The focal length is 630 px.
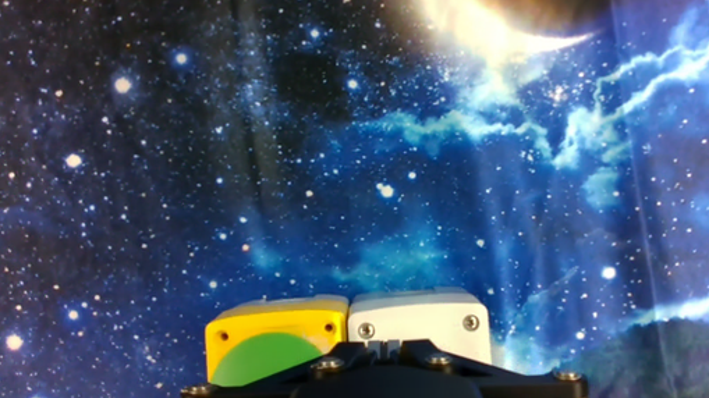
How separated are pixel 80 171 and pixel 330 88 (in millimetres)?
157

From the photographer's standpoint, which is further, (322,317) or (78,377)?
(78,377)

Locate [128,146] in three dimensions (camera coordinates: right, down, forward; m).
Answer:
(-0.135, -0.031, 0.386)

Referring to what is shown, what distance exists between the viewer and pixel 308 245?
38.2 centimetres

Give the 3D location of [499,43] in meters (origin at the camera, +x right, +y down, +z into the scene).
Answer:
(0.089, -0.096, 0.382)

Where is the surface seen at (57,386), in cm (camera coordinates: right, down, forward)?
(-17.5, 11.0, 38.4)

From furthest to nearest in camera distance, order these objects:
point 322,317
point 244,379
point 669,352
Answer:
1. point 669,352
2. point 322,317
3. point 244,379

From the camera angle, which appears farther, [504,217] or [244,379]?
[504,217]

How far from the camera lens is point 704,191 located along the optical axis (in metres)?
0.377

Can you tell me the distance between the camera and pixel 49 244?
38.5cm

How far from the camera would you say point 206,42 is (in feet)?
1.266

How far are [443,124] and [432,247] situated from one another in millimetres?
75

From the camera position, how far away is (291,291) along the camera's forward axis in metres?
0.382

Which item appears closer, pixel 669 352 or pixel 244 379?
pixel 244 379

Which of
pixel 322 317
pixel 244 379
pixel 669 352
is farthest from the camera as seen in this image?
pixel 669 352

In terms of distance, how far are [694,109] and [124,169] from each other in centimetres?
34.9

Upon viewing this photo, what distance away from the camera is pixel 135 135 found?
38.6 centimetres

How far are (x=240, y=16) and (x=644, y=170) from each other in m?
0.264

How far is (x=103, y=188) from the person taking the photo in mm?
385

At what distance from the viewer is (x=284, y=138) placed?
1.259 ft

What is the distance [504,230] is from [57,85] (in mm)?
283

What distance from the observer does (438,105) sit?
38.2 cm

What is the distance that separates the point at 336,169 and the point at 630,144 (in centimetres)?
18.1
